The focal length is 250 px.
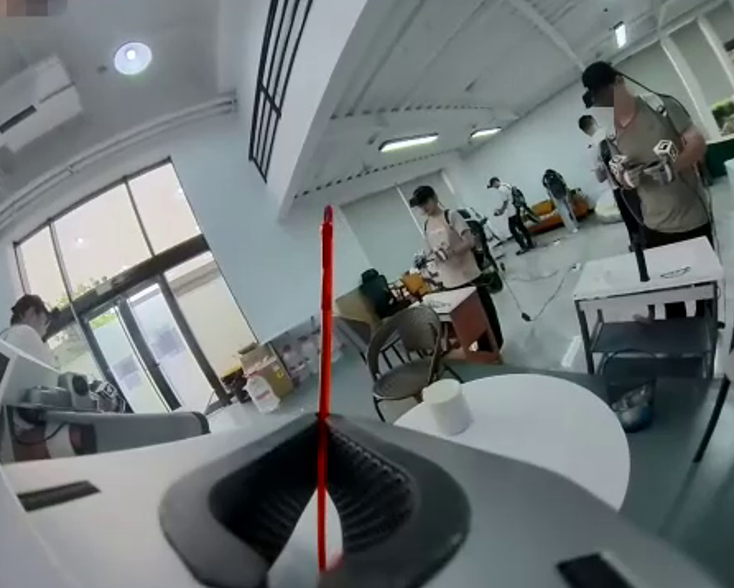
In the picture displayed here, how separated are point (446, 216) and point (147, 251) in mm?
4388

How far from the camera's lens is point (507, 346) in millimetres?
2368

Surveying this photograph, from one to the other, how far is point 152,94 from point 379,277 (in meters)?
4.900

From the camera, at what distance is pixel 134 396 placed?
278.2cm

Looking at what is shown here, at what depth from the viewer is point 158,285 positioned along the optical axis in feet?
10.597

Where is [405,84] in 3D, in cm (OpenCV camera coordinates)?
(52.4, -239.8, 239.4)

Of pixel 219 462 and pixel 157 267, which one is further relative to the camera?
pixel 157 267

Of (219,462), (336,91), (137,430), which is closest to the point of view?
(219,462)

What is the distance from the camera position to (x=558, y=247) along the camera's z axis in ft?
13.265

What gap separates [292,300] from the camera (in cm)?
401.3

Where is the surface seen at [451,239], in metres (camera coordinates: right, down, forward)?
(0.784, -0.494, 2.246)

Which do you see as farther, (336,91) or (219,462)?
(336,91)

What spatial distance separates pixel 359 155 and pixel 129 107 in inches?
149.62

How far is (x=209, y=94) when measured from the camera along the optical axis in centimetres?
300.8

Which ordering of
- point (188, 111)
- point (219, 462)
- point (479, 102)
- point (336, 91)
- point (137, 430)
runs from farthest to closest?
point (479, 102)
point (188, 111)
point (336, 91)
point (137, 430)
point (219, 462)

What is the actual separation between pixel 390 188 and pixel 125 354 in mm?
6041

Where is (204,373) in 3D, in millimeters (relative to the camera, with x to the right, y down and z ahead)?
(-2616, 1318, 3431)

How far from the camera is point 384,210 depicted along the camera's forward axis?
5.156 meters

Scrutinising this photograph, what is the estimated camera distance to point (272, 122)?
8.941 ft

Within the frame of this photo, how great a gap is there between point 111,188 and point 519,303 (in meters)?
6.718

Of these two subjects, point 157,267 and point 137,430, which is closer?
point 137,430

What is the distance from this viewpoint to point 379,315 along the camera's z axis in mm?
4587

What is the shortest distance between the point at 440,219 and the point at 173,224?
4095mm
